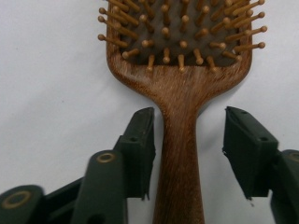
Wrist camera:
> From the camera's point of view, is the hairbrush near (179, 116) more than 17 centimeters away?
no
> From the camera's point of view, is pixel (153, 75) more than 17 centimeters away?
no
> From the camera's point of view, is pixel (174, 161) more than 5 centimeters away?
yes
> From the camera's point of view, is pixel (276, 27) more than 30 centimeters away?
no
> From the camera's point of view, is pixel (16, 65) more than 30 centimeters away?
no
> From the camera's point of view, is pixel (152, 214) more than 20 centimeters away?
no
